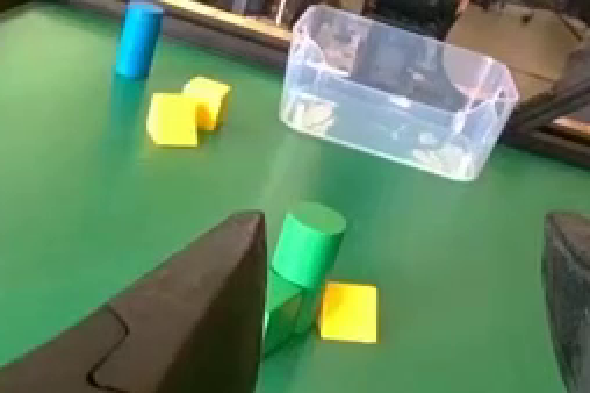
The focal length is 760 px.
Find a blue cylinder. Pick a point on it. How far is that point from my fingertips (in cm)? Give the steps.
Where the fingertips would meet: pixel (414, 250), depth ≈ 11.0 cm
Blue cylinder: pixel (145, 15), depth ≈ 62.1 cm
Ahead = object depth − fingertip depth = 62.1 − 11.0 = 51.1 cm
Right of the fingertips ≈ -17.4 cm
Down from the fingertips ≈ -10.4 cm
Distance = √(ahead² + right² + down²) = √(51.1² + (-17.4)² + (-10.4)²) = 55.0 cm
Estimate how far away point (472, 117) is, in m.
0.600
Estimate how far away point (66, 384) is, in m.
0.059
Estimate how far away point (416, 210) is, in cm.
55.8
